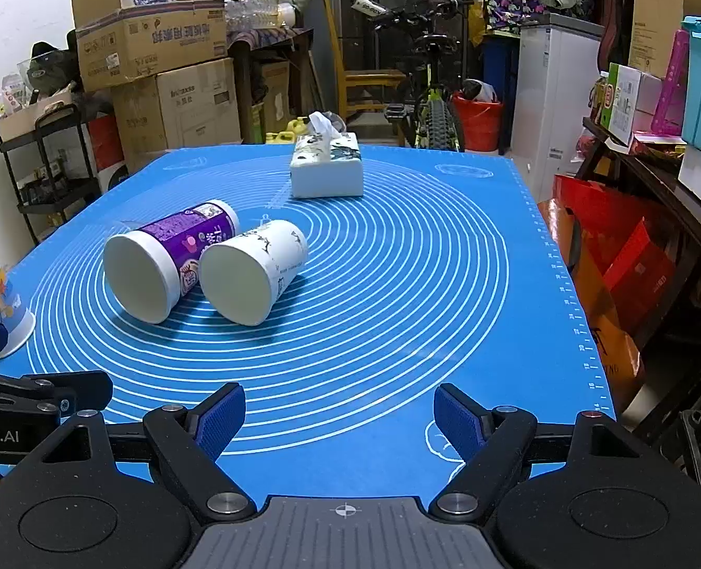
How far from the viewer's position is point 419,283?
1.080ft

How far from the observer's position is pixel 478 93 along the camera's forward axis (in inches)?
74.03

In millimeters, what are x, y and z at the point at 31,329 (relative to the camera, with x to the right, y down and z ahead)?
(-306, 39, 281)

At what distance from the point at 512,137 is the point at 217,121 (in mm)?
1415

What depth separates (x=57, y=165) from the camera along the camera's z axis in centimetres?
106.3

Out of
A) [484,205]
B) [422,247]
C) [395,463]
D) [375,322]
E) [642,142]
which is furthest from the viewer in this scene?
[642,142]

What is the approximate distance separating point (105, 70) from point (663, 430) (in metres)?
1.607

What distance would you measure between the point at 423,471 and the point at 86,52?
1.302 metres

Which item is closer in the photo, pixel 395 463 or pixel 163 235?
pixel 395 463

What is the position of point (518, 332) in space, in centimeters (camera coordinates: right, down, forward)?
(12.8, 3.6, 27.7)

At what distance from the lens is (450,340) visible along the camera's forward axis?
273mm

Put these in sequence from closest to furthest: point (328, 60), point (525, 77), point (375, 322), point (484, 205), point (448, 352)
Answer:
point (448, 352) < point (375, 322) < point (484, 205) < point (525, 77) < point (328, 60)

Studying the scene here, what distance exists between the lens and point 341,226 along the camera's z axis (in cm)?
41.6

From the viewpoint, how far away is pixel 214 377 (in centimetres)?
24.8

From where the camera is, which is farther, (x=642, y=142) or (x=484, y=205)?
(x=642, y=142)

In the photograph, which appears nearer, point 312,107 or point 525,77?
point 525,77

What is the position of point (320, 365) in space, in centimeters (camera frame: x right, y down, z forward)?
(-2.0, 5.4, 25.6)

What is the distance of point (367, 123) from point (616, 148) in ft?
6.070

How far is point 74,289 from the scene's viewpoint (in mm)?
337

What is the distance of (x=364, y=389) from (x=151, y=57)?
1107 mm

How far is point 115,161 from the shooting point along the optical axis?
1.112 metres

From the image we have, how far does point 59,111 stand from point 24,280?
87.3cm

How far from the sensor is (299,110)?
1.891m
